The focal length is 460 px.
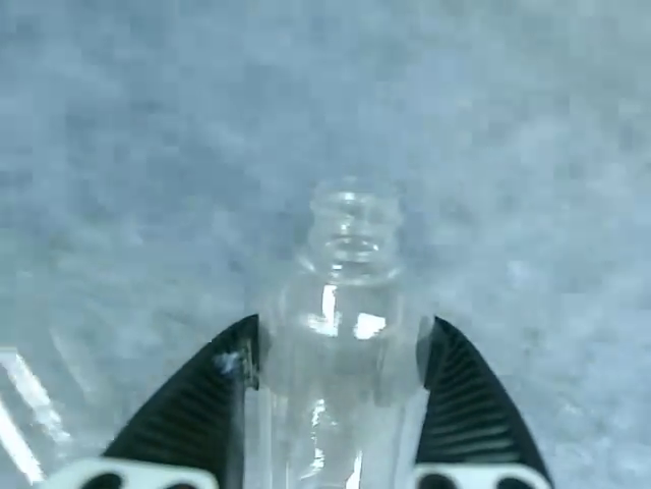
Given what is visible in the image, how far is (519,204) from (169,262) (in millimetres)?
92

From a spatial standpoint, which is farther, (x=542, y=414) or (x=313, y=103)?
(x=542, y=414)

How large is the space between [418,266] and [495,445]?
48 mm

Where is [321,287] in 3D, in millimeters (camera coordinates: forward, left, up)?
(118, 4, -11)

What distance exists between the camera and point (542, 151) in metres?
0.104

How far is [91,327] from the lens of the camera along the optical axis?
0.455ft

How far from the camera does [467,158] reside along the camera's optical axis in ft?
0.348

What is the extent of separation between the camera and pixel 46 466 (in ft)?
0.571

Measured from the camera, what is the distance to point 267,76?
10.1 centimetres

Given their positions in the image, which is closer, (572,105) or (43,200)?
(572,105)

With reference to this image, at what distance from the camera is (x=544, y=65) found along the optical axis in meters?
0.096

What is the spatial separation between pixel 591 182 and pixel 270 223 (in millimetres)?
77

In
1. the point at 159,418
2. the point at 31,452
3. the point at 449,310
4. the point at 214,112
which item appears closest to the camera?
the point at 159,418

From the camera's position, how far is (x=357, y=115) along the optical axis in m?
0.103

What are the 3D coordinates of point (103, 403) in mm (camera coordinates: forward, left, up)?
(155, 78, -53)

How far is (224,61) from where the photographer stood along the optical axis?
0.100 metres

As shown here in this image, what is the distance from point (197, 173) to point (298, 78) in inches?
1.34

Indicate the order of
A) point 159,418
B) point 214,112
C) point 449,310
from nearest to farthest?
point 159,418, point 214,112, point 449,310

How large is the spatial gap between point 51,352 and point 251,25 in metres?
0.118

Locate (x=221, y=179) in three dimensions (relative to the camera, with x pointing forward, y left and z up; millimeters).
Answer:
(113, 28, 16)

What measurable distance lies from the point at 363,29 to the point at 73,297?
0.356 feet

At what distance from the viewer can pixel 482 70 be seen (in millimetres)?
97

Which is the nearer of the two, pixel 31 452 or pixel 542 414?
pixel 542 414
